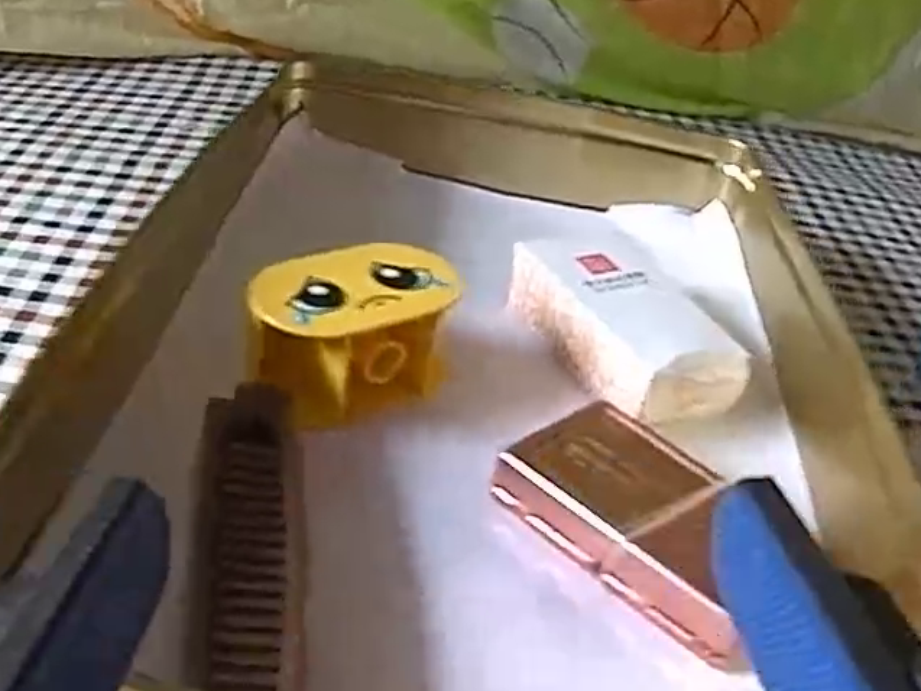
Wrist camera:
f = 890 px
(1) Which word wrongly describes where the brown comb is relative to the white packet at (631, 328), left or right?
Solution: right
(2) Turned upside down by a half turn, would the image show the brown comb in its right half?
Solution: yes
(3) If someone named the wrong side of the yellow face brick at (347, 320) for the white packet at (631, 328) from the camera's view, which side would the error say: left or right?
Solution: left
(4) If rows were numbered upward starting from the bottom edge, which of the yellow face brick at (347, 320) or the brown comb would be in a higher-numbered row?
Solution: the yellow face brick
(5) If objects in the photo were listed from top to bottom, which of the brown comb or the yellow face brick at (347, 320) would come earlier?
Solution: the yellow face brick
